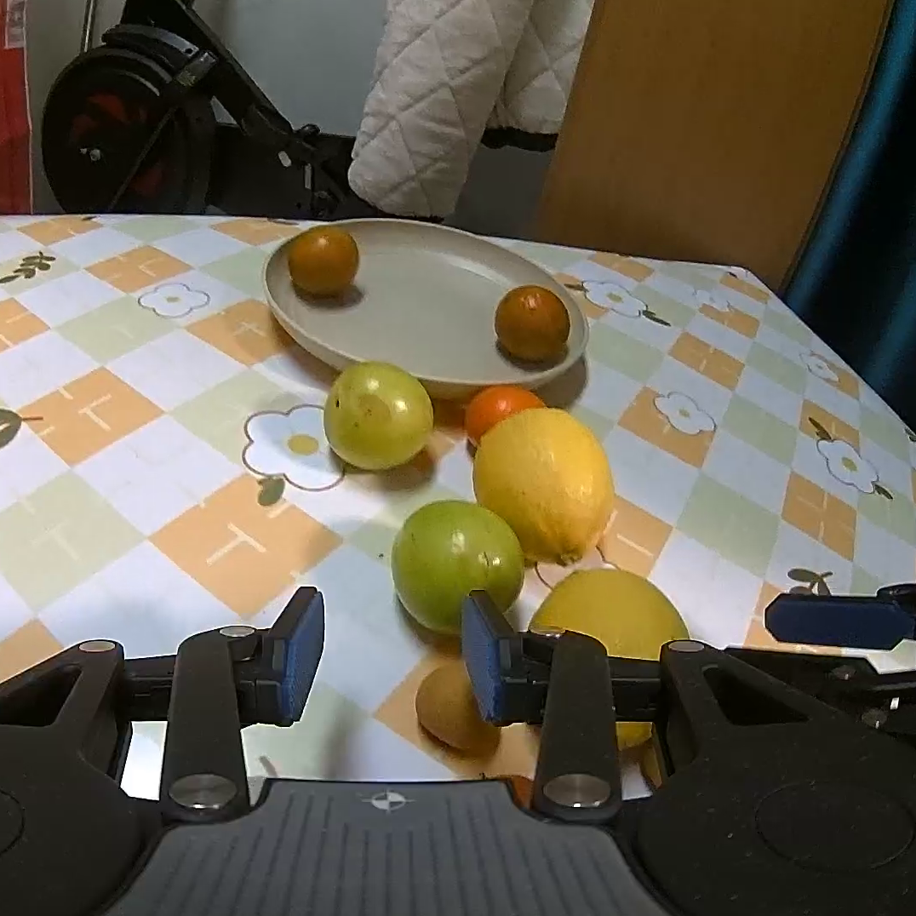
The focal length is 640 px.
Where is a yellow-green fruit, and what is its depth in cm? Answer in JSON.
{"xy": [377, 415], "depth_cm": 26.0}
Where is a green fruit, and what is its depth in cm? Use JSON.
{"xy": [456, 563], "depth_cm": 20.7}
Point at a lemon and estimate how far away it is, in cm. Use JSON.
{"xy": [546, 484], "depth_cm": 23.1}
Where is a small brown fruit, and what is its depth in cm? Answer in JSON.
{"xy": [448, 704], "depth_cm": 18.9}
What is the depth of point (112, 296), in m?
0.362
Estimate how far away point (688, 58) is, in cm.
51.9
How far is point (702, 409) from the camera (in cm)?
37.2
